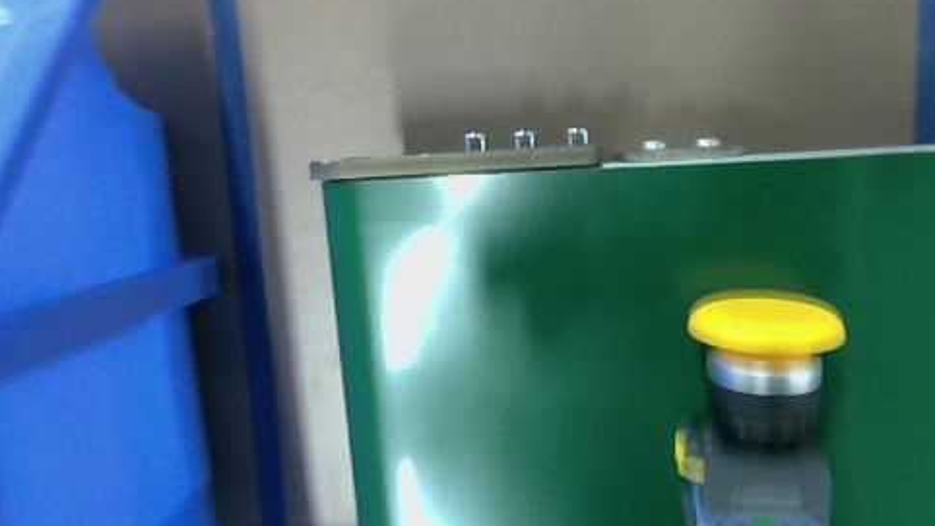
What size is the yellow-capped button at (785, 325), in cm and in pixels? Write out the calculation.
Physical size ≈ 4.2 cm
Endpoints: (689, 321), (844, 329)
Size in the image = √((844 - 689)² + (329 - 321)²) = 155 px
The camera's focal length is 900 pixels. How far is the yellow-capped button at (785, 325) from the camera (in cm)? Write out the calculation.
Depth = focal length × physical size / size in the image = 900 × 4.2 / 155 = 24.4 cm
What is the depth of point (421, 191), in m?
0.25
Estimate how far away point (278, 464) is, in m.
0.34
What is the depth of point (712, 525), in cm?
24.5
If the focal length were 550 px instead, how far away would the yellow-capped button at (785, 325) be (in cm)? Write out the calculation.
Depth = focal length × physical size / size in the image = 550 × 4.2 / 155 = 14.9 cm
